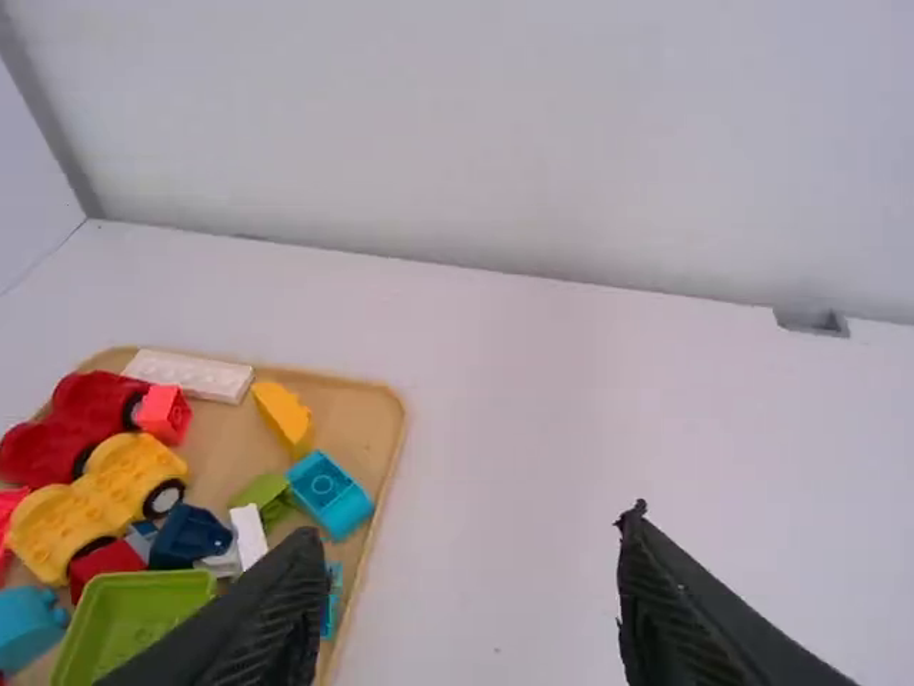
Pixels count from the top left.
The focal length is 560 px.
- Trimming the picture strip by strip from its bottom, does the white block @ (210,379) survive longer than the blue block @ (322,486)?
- Yes.
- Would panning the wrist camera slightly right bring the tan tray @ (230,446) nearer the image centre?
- No.
